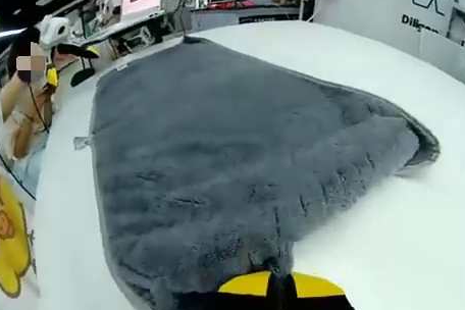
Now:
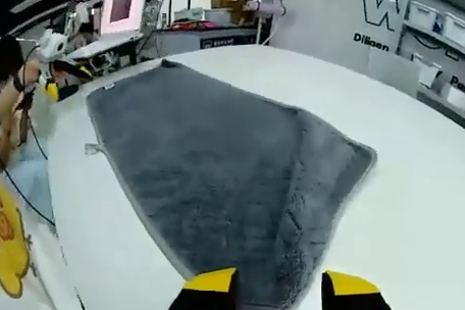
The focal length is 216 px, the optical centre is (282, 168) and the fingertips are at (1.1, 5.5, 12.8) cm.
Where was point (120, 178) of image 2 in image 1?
[96, 178]
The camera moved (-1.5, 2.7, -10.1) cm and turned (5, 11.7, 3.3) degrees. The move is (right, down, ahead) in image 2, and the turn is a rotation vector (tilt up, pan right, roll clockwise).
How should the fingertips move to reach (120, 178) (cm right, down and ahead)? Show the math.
Same point in image 1: (96, 178)
Lens distortion: too large to triangulate
Depth by eye ≈ 22.2 cm
Right of the camera ≈ -20.9 cm
Down from the camera ≈ 1.3 cm
From the fingertips = (right, down, depth) - fingertips = (-20.9, 1.3, 22.2) - (1.1, 5.5, 12.8) = (-22.0, -4.2, 9.4) cm
Would the fingertips close on that exact spot? no
